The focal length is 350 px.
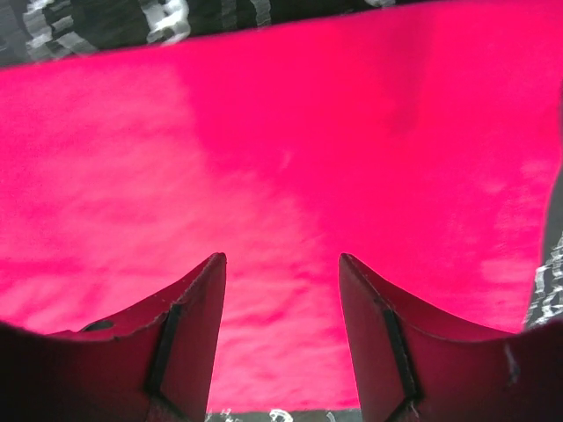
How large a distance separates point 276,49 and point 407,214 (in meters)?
0.117

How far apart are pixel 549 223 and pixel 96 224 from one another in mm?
282

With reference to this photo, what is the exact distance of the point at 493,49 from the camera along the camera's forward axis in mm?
155

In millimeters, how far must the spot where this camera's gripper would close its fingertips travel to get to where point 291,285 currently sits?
96

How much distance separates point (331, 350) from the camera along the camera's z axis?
0.272 m

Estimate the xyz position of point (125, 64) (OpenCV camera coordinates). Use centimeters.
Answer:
(-8.2, -7.7, 17.5)

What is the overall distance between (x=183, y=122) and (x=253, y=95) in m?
0.043

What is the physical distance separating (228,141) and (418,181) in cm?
10.8

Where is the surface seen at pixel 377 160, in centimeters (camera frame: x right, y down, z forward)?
(5.1, -3.0, 18.8)

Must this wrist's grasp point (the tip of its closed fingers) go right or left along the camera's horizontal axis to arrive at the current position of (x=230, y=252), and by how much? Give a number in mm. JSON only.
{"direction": "left", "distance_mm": 34}

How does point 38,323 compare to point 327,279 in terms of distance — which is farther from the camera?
point 38,323

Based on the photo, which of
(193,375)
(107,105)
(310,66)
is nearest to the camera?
(193,375)

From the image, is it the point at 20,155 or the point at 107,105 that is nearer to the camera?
the point at 107,105

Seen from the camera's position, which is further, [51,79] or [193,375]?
[51,79]

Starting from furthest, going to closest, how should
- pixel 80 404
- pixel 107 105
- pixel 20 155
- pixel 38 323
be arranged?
1. pixel 38 323
2. pixel 20 155
3. pixel 107 105
4. pixel 80 404

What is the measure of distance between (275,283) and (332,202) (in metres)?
0.075

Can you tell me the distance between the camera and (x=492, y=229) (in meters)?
0.201

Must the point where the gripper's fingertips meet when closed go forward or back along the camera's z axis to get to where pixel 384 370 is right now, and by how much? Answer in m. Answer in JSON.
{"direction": "back", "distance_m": 0.067}

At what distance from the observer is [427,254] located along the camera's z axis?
0.216 meters

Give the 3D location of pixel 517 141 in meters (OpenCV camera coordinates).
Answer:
(0.119, -0.037, 0.174)

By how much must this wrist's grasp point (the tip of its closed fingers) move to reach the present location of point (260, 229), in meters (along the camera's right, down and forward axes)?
(-0.014, -0.010, 0.070)

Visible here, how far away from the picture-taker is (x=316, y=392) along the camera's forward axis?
0.995 ft

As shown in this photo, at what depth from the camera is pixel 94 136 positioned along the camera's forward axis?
0.648 ft

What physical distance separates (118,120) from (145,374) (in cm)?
16.6

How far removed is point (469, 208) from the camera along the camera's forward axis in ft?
0.645

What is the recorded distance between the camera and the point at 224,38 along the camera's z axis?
0.165 metres

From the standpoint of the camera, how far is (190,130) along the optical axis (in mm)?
190
